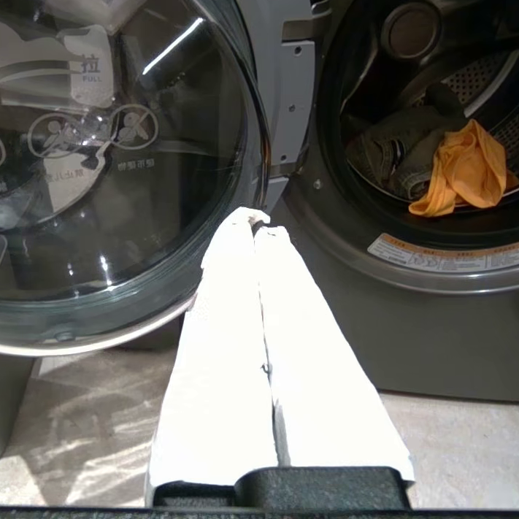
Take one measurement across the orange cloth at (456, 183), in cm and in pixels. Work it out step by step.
Actual span ≈ 15.7 cm
Edge pixels: (427, 216), (496, 141)
Span in the image = √((496 - 427)² + (216 - 141)²) = 102 px
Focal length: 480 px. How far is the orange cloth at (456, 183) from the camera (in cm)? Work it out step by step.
Depth = focal length · actual span / span in the image = 480 · 15.7 / 102 = 73.9 cm
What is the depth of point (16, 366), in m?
0.857
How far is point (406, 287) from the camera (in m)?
0.726
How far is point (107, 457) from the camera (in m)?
0.829
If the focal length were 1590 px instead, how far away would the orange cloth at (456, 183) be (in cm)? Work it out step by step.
Depth = focal length · actual span / span in the image = 1590 · 15.7 / 102 = 244.7 cm
